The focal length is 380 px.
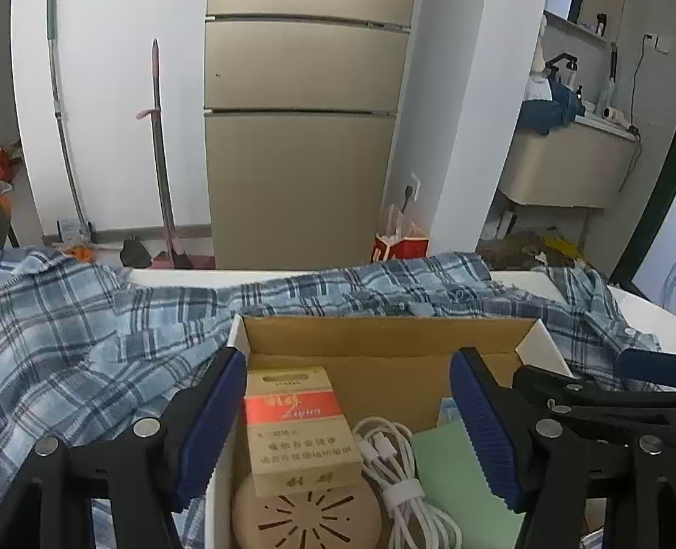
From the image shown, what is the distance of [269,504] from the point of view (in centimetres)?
17.5

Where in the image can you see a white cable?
(411,496)

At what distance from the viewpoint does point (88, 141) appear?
122.8 centimetres

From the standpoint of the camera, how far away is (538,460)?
0.067 meters

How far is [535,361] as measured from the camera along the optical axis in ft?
0.905

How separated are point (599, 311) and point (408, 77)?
1.374 metres

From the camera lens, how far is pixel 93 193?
1372mm

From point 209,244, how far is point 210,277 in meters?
1.303

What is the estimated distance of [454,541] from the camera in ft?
0.538

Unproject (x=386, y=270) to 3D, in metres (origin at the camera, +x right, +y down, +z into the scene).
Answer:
(0.048, -0.004, 0.376)

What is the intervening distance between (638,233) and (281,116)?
1.879 meters

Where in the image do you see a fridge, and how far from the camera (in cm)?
(308, 56), 82.2 cm

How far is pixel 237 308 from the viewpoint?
0.309 meters

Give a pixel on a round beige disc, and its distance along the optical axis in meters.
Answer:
(308,533), 0.165 meters

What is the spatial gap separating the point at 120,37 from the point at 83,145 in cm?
47.4

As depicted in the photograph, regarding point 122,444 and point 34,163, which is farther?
point 34,163

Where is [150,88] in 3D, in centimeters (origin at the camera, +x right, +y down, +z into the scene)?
(-72.3, -69.7, 117.3)

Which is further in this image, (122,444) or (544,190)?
(544,190)

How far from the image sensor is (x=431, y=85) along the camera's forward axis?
1.240 meters
